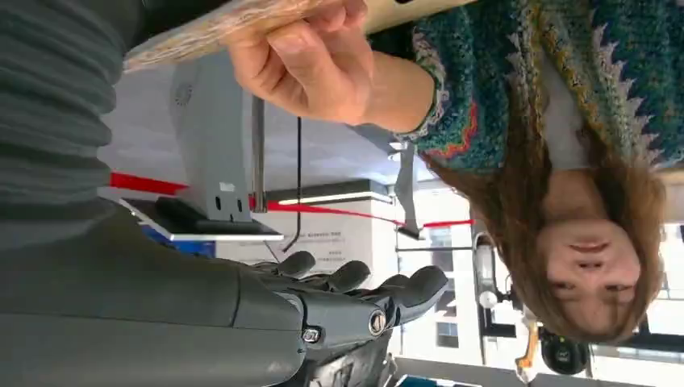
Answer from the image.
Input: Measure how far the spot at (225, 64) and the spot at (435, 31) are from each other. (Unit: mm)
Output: 1028
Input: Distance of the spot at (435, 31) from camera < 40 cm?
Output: No.
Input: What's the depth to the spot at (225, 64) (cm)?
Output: 134.1
